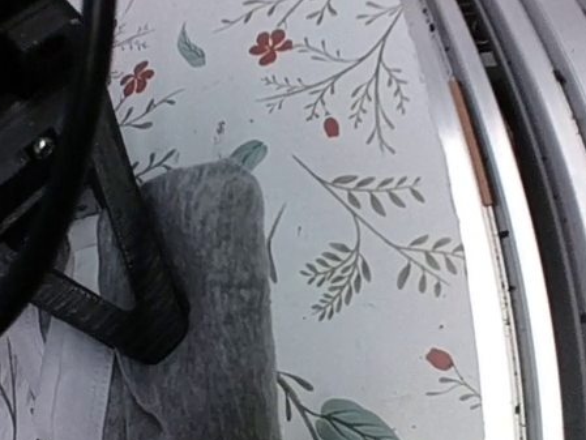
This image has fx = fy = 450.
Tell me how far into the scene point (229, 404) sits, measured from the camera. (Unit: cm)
I'd estimate 11 centimeters.

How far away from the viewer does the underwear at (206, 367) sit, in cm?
Depth: 11 centimeters.

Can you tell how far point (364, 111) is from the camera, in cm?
Around 16 centimeters.

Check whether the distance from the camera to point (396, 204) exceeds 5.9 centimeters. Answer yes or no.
Yes

